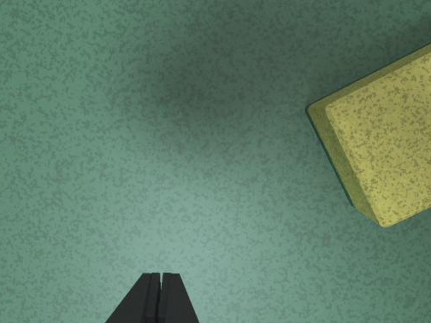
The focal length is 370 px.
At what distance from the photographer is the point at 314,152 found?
0.696 feet

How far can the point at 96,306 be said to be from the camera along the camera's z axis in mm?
223

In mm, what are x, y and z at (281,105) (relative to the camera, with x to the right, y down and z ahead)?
(37, -32, 208)

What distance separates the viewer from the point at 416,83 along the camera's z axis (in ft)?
0.56

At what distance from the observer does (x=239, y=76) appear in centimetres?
20.5

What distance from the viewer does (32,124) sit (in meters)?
0.21

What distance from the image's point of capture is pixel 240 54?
0.667 ft

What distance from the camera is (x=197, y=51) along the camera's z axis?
0.20 meters

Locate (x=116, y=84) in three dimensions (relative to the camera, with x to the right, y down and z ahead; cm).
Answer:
(-5.6, -4.4, 20.4)

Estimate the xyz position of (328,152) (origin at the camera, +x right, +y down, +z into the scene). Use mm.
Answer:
(62, -5, 207)

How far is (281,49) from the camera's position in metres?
0.20

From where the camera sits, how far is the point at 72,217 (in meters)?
0.21
